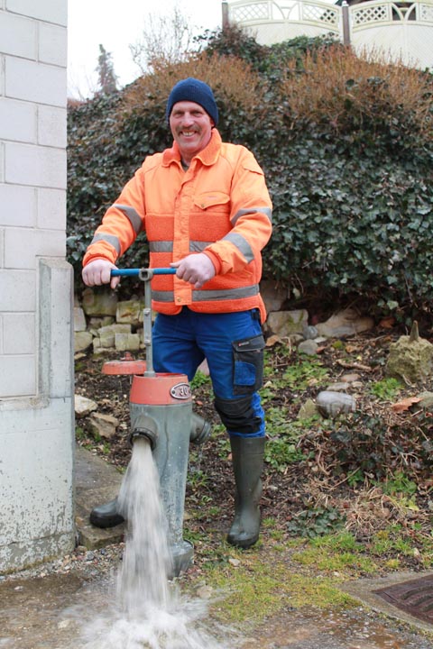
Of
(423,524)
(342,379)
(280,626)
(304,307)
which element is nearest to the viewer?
(280,626)

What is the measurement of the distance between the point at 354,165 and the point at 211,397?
253 cm

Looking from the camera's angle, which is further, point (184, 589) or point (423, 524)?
point (423, 524)

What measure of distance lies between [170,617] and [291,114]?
4963 millimetres

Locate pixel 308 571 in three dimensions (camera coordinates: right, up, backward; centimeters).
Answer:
(36, -98, -249)

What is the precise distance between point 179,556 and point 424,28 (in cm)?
1287

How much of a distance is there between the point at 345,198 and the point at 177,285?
293 cm

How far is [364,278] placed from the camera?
16.1 feet

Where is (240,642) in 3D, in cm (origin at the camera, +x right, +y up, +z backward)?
(7, -99, -195)

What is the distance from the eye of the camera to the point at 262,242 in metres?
2.42

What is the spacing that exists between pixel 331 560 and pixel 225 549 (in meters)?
0.44

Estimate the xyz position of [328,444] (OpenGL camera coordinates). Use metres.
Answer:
(0.61, -0.65, -3.40)

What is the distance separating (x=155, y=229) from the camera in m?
2.61

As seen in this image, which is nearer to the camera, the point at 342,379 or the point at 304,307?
the point at 342,379

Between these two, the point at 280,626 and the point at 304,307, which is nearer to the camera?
the point at 280,626

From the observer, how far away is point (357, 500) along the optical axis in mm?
3008

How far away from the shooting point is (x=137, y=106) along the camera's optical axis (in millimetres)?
6176

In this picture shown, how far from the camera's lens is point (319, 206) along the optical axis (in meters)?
5.05

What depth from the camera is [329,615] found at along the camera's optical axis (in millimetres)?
2123

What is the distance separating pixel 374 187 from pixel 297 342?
4.73ft

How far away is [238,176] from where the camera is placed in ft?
8.32

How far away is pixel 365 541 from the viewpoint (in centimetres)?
276

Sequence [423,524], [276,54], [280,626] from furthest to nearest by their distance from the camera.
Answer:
1. [276,54]
2. [423,524]
3. [280,626]
